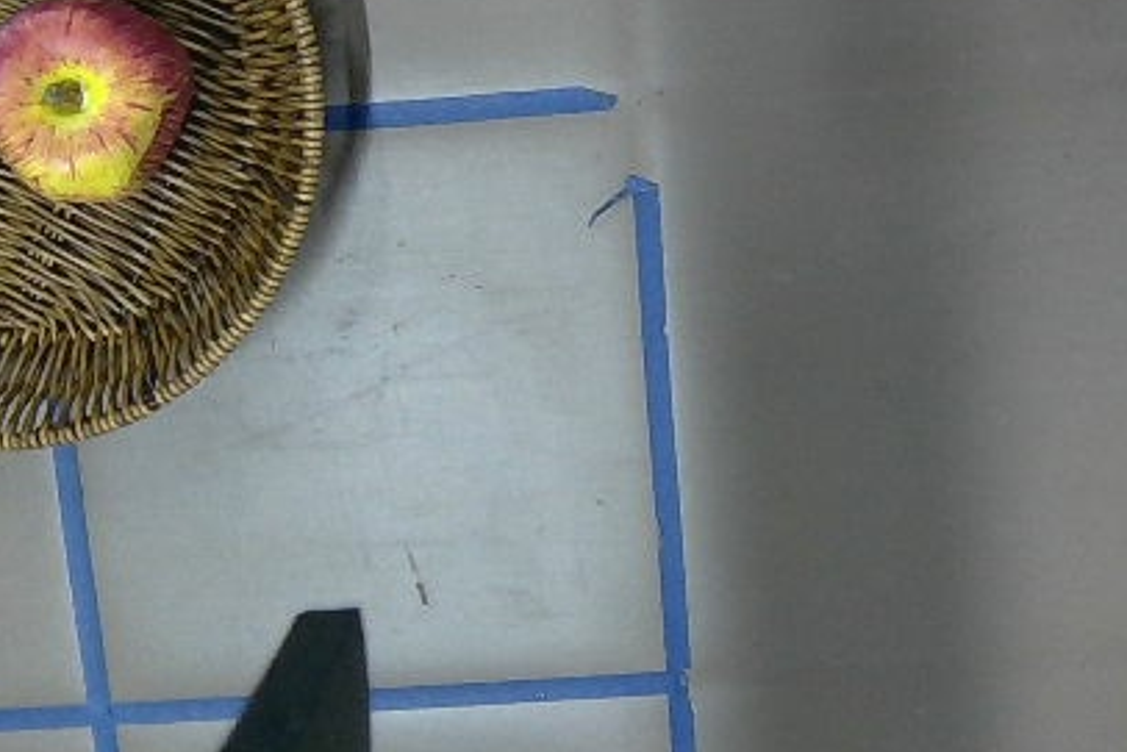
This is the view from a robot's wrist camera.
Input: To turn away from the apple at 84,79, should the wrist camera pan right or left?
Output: right
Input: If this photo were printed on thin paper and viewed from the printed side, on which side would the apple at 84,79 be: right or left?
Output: left
